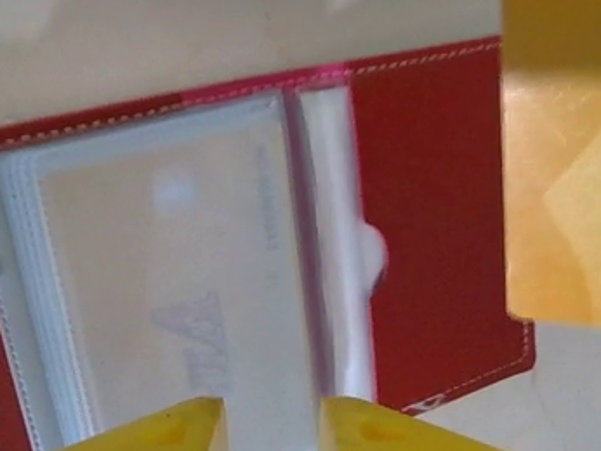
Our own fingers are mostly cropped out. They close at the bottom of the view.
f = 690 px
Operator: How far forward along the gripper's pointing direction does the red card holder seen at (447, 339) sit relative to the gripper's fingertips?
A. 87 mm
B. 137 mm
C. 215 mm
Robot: A. 87 mm
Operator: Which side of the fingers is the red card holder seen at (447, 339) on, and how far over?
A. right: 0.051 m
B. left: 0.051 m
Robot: A. right: 0.051 m
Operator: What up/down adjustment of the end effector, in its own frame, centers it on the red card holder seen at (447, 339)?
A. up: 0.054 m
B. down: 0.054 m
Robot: B. down: 0.054 m
